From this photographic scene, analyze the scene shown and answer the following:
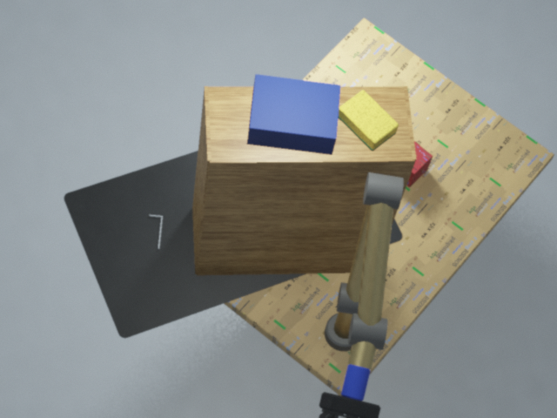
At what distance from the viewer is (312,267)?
323.4 centimetres

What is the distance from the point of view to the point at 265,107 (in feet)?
9.095

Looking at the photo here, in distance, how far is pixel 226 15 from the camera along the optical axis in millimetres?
4429

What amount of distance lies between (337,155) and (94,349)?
1327mm

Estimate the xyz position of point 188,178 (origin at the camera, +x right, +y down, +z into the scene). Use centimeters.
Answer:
(-20.7, -6.9, 334.2)

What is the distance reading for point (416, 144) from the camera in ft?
11.040

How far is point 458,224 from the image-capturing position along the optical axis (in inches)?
132.17

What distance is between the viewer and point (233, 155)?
2790 mm

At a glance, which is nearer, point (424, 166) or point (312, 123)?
point (312, 123)

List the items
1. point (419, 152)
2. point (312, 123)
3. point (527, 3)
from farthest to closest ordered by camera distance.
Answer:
point (527, 3) > point (419, 152) > point (312, 123)

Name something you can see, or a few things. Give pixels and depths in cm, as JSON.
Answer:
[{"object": "sponge", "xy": [367, 120], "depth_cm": 281.5}]

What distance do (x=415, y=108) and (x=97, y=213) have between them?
2.650 feet

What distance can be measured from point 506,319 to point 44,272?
128.1 centimetres

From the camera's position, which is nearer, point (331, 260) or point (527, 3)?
point (331, 260)

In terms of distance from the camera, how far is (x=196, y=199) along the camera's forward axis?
3.161 metres

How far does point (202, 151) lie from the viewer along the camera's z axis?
2935 mm

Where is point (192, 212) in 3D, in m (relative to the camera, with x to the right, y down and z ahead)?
(-0.194, 0.007, 3.300)

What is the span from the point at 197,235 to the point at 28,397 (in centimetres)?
93.1
